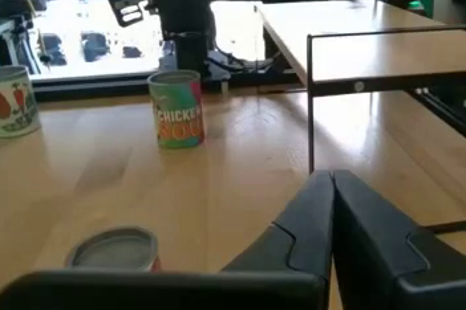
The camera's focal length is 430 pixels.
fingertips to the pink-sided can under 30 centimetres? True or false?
false
